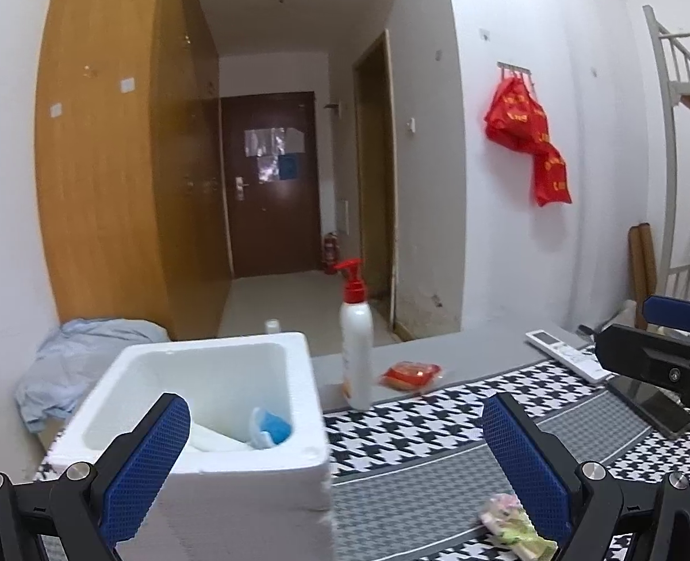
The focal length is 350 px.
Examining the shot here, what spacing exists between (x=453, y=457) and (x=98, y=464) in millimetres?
380

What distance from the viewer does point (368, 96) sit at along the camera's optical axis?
8.501 ft

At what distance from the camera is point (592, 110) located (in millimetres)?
1443

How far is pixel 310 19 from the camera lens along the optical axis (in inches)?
100.78

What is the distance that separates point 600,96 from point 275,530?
2.321m

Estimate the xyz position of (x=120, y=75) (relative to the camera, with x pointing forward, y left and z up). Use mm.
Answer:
(1042, 899, 845)

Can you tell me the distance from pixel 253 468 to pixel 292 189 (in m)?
3.827

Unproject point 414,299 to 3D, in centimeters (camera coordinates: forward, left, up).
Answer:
(207.7, -41.5, -11.2)

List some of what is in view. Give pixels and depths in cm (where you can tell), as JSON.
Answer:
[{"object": "houndstooth mat", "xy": [407, 427], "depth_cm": 41.6}, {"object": "white foam box", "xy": [218, 519], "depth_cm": 16.5}, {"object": "dark phone", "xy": [655, 404]}, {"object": "blue cloth", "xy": [74, 363], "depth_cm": 98.7}]

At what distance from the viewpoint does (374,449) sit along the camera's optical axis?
1.253 ft

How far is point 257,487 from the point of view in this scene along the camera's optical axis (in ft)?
0.531

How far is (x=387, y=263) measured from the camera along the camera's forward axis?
9.741 feet

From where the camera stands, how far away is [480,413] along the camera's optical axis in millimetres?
425

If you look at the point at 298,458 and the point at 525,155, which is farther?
the point at 525,155

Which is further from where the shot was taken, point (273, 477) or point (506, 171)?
point (506, 171)

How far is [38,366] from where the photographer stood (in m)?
0.932

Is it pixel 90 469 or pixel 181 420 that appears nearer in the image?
pixel 90 469

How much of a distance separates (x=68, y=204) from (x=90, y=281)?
0.352 meters
